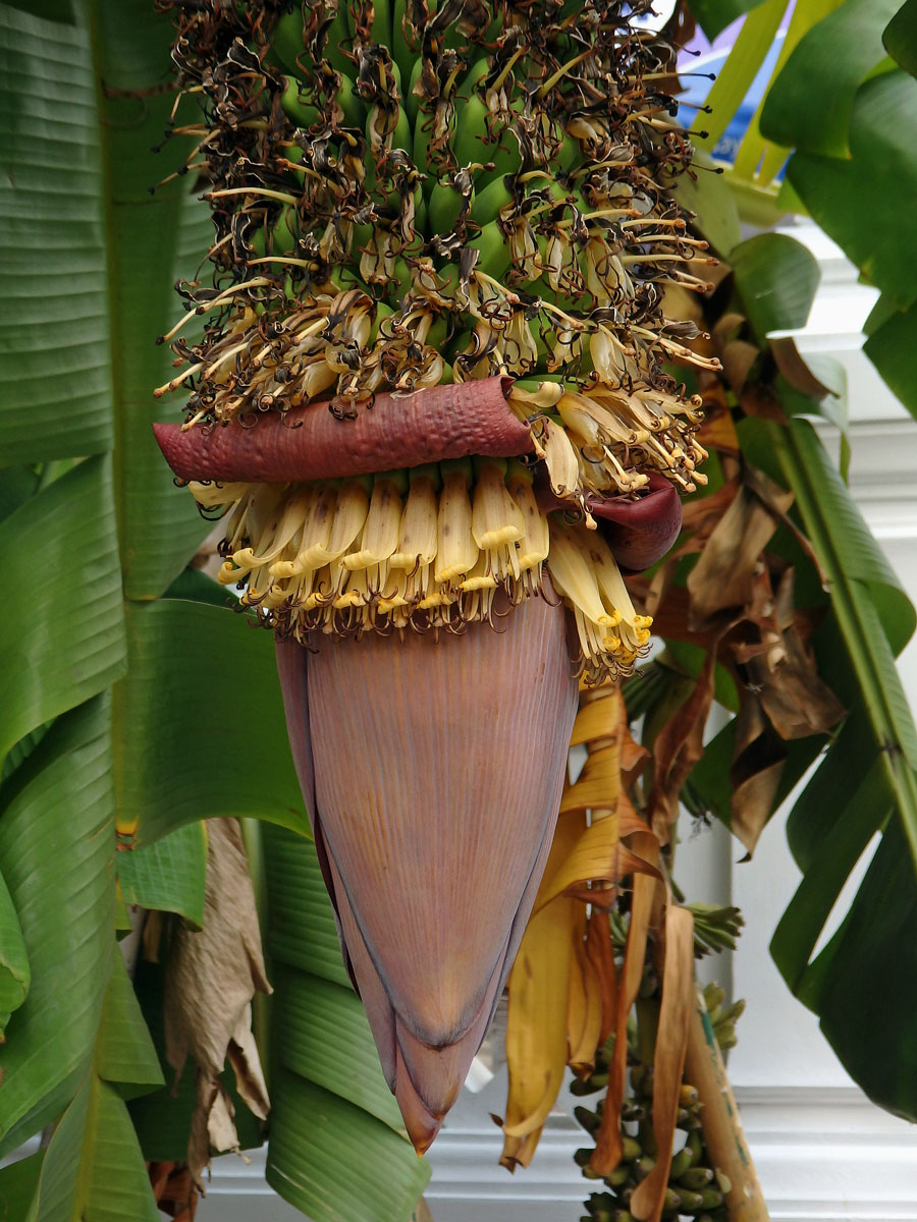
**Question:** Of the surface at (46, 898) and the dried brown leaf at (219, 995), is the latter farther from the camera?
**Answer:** yes

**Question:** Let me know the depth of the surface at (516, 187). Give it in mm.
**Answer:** 758 mm or so.

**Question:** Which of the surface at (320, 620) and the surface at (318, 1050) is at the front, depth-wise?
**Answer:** The surface at (320, 620), by the look of it.

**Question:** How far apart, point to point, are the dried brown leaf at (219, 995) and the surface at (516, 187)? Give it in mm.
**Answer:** Roughly 715 mm.

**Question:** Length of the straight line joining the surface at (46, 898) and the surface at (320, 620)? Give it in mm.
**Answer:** Looks like 349 mm.

